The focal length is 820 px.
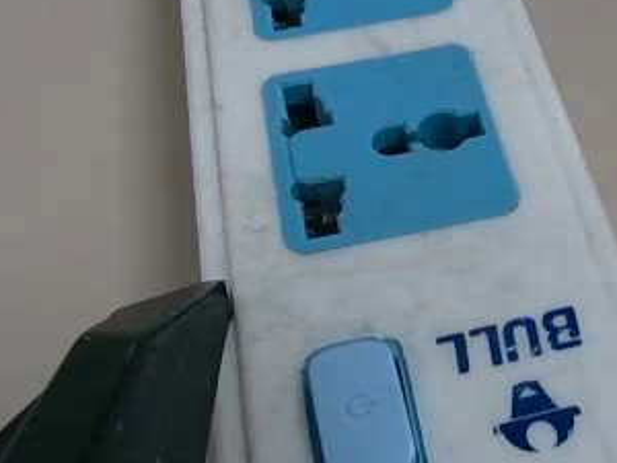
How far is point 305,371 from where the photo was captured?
0.101 metres

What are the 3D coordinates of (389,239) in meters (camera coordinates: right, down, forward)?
(0.011, 0.001, 0.111)

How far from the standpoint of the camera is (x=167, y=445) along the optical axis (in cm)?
8.2

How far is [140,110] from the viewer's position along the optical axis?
0.178 metres

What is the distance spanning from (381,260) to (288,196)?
0.062ft

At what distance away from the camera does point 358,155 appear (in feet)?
0.398

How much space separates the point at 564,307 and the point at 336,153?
0.134 ft

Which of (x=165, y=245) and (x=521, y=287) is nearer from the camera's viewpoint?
(x=521, y=287)

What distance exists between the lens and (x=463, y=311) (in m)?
0.104

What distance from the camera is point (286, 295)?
0.108m

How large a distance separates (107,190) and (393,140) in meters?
0.067

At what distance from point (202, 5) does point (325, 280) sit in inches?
2.54

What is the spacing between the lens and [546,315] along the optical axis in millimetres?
103

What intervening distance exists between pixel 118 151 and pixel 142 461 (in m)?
0.107

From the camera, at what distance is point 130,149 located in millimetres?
173

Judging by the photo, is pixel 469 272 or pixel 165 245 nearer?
pixel 469 272

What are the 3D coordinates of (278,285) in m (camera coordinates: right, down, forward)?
(-0.004, 0.007, 0.110)

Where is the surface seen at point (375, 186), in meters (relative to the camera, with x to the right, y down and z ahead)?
(0.010, -0.006, 0.117)

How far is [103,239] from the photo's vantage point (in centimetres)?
16.2

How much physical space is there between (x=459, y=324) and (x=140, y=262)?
7.6cm

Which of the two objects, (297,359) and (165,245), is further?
(165,245)
